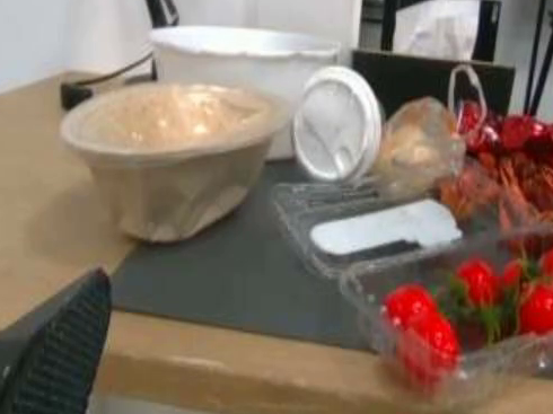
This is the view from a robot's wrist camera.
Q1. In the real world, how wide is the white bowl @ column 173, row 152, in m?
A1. about 0.117 meters

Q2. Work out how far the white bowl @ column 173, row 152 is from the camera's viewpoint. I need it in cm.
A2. about 33.1 centimeters

